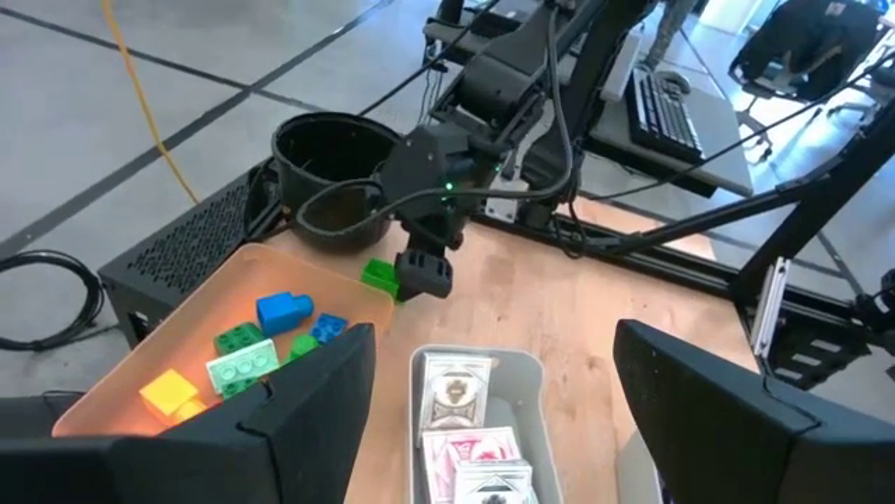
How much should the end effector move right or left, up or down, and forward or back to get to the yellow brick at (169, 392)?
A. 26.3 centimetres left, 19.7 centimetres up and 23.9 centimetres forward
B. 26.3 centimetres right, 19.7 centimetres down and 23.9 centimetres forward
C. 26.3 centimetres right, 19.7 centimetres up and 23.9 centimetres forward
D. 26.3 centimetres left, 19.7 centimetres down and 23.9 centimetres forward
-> D. 26.3 centimetres left, 19.7 centimetres down and 23.9 centimetres forward
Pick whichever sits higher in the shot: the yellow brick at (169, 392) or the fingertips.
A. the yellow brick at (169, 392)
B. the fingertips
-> B. the fingertips
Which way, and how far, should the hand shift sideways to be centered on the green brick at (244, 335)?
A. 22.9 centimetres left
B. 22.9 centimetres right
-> A. 22.9 centimetres left
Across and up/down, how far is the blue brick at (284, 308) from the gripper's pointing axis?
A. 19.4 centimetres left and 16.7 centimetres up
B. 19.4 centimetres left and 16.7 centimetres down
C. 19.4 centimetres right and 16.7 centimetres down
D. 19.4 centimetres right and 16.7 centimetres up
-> B. 19.4 centimetres left and 16.7 centimetres down
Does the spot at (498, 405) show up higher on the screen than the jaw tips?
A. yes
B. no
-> B. no
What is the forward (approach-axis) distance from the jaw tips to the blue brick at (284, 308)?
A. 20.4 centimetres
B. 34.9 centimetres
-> B. 34.9 centimetres
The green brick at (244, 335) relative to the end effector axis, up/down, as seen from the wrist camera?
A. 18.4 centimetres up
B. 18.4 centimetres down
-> B. 18.4 centimetres down
